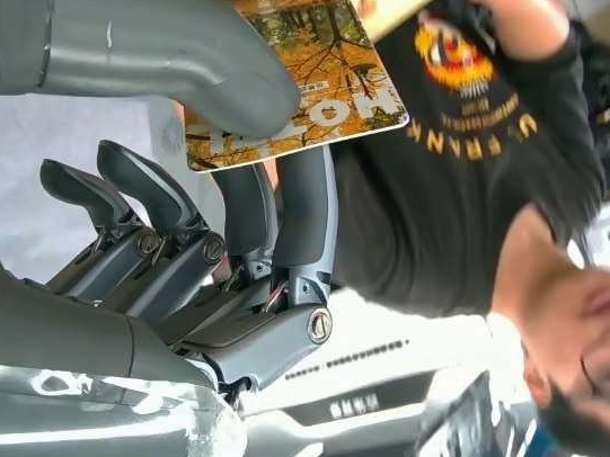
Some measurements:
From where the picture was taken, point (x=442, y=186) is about 0.717 meters away.
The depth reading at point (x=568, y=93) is 0.775 meters.
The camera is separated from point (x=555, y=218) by 0.747 meters.
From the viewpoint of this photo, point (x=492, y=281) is 0.720 meters away.
